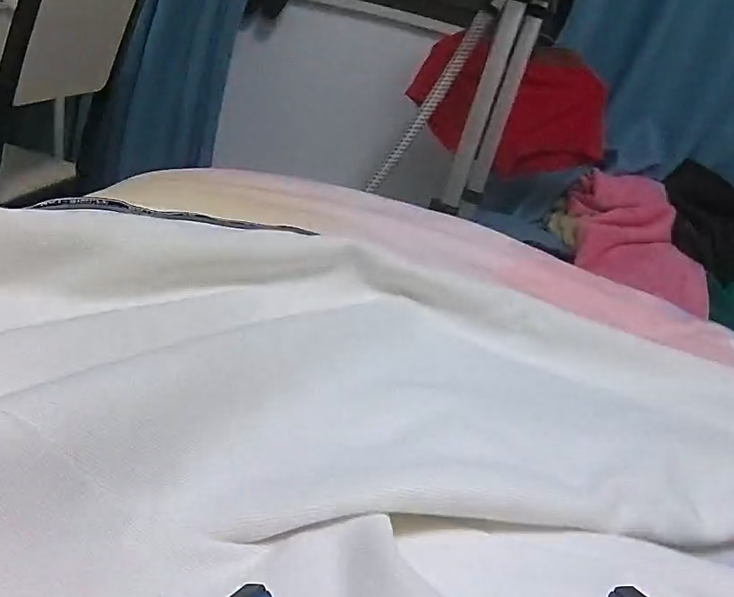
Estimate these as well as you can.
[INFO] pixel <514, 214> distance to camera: 1.65 m
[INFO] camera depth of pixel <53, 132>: 1.87 m
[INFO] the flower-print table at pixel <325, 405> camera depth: no flower-print table in view
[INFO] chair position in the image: <71, 40>
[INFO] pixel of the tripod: <508, 40>
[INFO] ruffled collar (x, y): not in this picture
